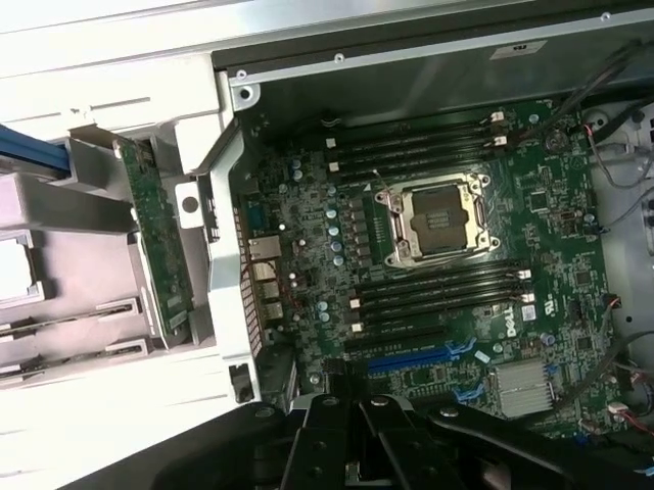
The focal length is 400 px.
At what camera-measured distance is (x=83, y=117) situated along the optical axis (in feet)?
0.797

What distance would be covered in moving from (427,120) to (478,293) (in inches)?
6.22

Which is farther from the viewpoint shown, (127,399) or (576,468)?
(127,399)

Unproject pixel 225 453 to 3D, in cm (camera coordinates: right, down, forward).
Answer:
(-2.2, 4.5, 8.7)

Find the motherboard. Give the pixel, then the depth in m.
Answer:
[306, 254], 0.354 m

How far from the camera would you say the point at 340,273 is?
35.5 centimetres

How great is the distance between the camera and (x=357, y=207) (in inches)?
13.75

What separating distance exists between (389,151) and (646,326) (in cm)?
29.1

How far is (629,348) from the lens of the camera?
0.367 metres

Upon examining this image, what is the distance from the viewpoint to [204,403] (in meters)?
0.371

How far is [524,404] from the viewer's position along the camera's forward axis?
0.352 m

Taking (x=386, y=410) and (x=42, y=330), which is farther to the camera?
(x=42, y=330)

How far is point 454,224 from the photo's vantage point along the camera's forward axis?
1.155ft

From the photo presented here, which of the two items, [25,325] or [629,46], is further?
[25,325]

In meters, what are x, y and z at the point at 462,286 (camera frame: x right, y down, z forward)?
(0.120, 0.032, 0.354)

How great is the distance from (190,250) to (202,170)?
167 mm

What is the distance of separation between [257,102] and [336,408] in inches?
6.26

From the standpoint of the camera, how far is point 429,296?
354 millimetres
